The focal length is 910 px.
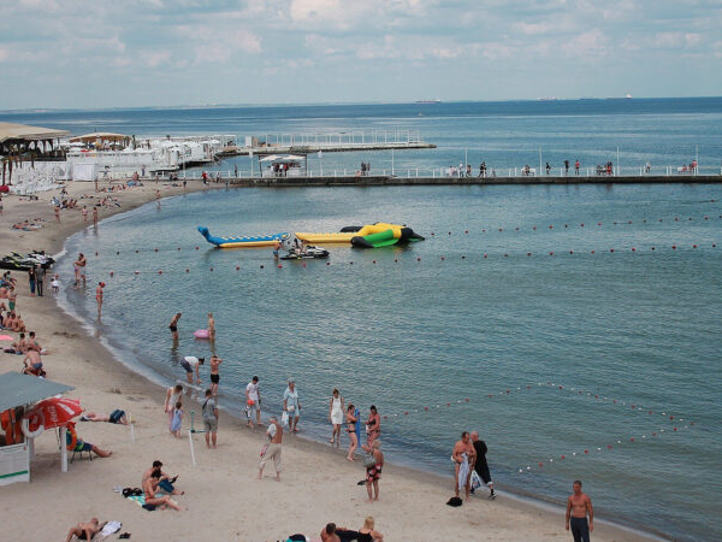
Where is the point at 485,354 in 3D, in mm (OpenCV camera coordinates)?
(3946, 2649, 28742)

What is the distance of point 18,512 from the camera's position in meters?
15.6

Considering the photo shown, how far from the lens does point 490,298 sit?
3710 cm

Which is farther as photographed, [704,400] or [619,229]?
[619,229]

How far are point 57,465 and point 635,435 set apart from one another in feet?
42.6

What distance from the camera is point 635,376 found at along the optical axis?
85.4 feet

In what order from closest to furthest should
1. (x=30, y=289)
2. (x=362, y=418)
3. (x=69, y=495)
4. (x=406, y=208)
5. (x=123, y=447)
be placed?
(x=69, y=495) < (x=123, y=447) < (x=362, y=418) < (x=30, y=289) < (x=406, y=208)

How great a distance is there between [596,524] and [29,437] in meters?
10.6

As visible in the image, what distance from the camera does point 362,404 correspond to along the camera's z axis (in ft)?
79.1

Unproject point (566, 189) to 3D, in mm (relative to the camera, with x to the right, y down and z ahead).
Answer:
(17244, -6825, 76110)

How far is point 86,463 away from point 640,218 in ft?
156

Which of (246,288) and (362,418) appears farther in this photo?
(246,288)

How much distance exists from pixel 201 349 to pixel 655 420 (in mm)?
14867

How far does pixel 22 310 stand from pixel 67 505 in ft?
64.6

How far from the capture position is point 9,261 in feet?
134

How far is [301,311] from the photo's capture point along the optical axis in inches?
1401

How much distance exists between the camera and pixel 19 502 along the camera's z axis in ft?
52.4

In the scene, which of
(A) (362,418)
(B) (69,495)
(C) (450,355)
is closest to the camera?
(B) (69,495)

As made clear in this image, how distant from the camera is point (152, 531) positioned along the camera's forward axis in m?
15.2

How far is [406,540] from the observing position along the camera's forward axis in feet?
50.1

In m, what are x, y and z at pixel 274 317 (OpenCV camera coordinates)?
(-3.27, 1.77, 34.78)

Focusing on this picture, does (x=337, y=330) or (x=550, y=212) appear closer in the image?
(x=337, y=330)

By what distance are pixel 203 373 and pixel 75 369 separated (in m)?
3.72
